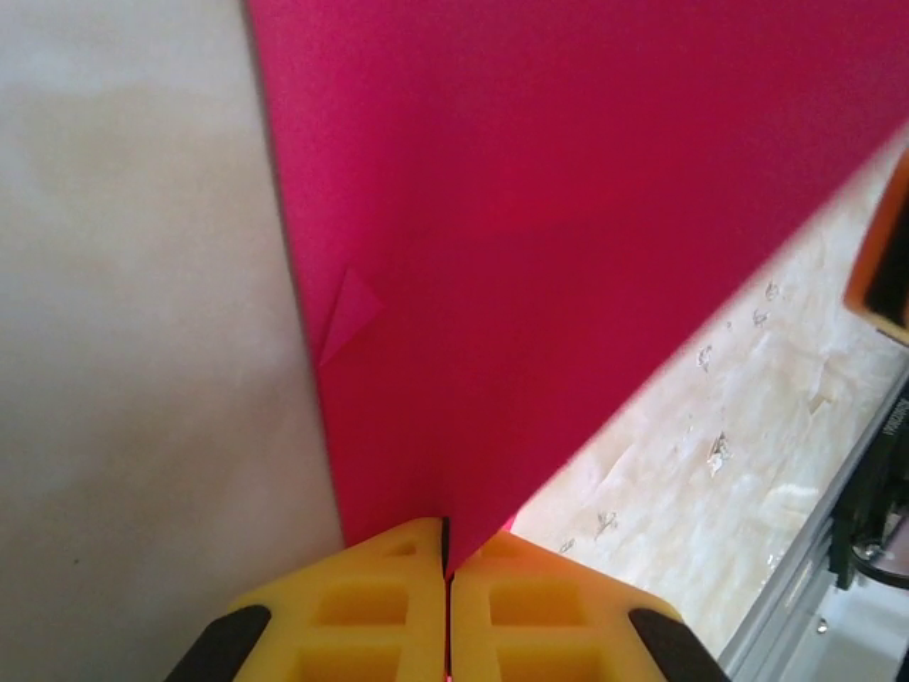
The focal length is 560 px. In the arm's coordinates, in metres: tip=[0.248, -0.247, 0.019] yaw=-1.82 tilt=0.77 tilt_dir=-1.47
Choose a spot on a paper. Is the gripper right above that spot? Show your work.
Paper: pixel (487, 185)
Spot straight below the gripper: (426, 535)
Error right in the picture ≈ -0.005 m, ignoring height (the point only appears right of the landing spot because of the viewpoint)
Error up in the picture ≈ 0.059 m
Picture right, in the arm's axes = (cos(yaw), sin(yaw)) = (cos(-1.82), sin(-1.82)) = (-0.247, -0.969)
Picture up, in the arm's axes = (-sin(yaw), cos(yaw)) = (0.969, -0.247)
Move = error right * picture right + error up * picture up = -0.005 * (-0.247, -0.969) + 0.059 * (0.969, -0.247) = (0.058, -0.010) m
New position = tip + move = (0.248, -0.247) + (0.058, -0.010) = (0.306, -0.257) m
Distance to move = sqrt(0.058^2 + (-0.010)^2) = 0.059 m
Lined up (within 0.02 m)? 0.059 >= 0.02, so no
